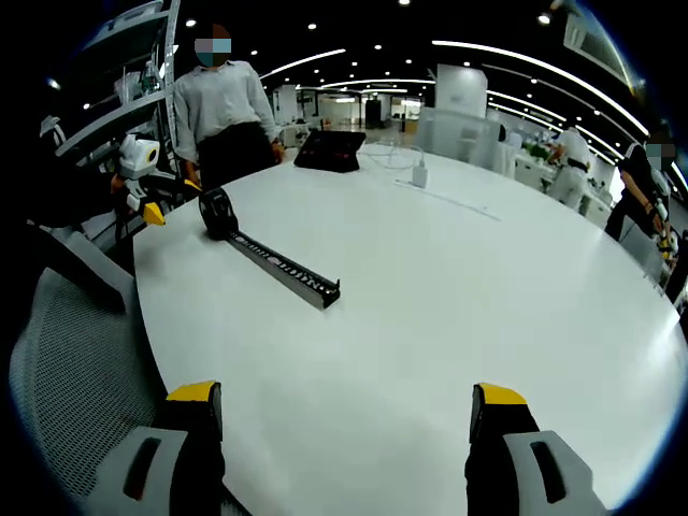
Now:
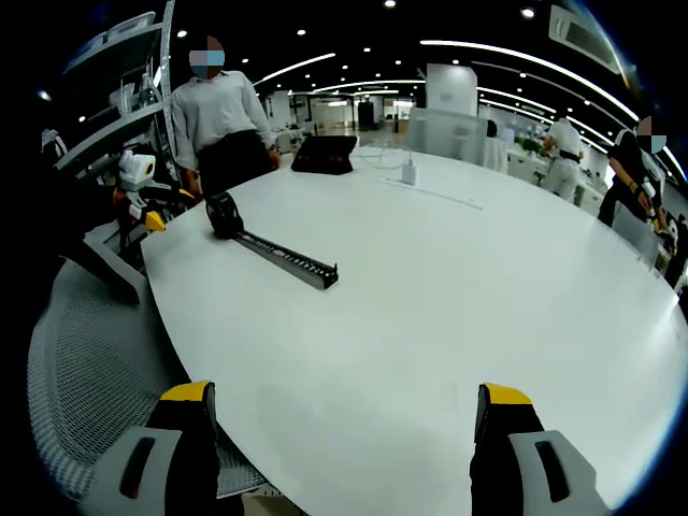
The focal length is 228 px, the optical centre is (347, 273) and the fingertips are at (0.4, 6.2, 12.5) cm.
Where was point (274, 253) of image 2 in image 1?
[269, 260]
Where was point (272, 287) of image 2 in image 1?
[264, 301]
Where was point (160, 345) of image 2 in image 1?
[142, 354]
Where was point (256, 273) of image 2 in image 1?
[248, 281]
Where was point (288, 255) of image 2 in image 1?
[284, 264]
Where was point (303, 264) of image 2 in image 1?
[301, 277]
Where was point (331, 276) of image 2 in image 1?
[332, 294]
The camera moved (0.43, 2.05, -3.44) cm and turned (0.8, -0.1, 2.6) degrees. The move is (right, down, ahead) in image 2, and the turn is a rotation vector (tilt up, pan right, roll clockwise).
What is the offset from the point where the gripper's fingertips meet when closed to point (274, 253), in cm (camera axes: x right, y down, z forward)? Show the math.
Same point in image 1: (269, 260)
Lens distortion: small
With the camera's turn undone = (269, 260) rotated by (-0.8, 0.1, -2.6) degrees = (269, 267)
Parallax in y = 267 − 253 = 14 px
Pixels from centre = 267 − 273 = -6 px
Depth = (focal length × move down − pixels from centre × move ahead) / parallax = (228 × 2.05 − (-6) × (-3.44)) / 14 = (467.4 − 20.64) / 14 = 446.76 / 14 = 31.9 cm
Right of the camera ≈ -10.5 cm
Down from the camera ≈ -3.0 cm
Offset = (right, down, depth) − fingertips = (-10.5, -3.0, 31.9) − (0.4, 6.2, 12.5) = (-10.9, -9.2, 19.4) cm
Would the fingertips close on that exact spot? no
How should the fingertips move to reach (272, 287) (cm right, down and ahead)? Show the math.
Same point in image 1: (264, 301)
Lens distortion: small
With the camera's turn undone = (264, 301) rotated by (-0.8, 0.1, -2.6) degrees = (266, 308)
Parallax in y = 308 − 287 = 21 px
Pixels from centre = 308 − 273 = 35 px
Depth = (focal length × move down − pixels from centre × move ahead) / parallax = (228 × 2.05 − 35 × (-3.44)) / 21 = (467.4 − (-120.4)) / 21 = 587.8 / 21 = 28.0 cm
Right of the camera ≈ -9.5 cm
Down from the camera ≈ 1.8 cm
Offset = (right, down, depth) − fingertips = (-9.5, 1.8, 28.0) − (0.4, 6.2, 12.5) = (-9.9, -4.4, 15.5) cm
Would the fingertips close on that exact spot? no
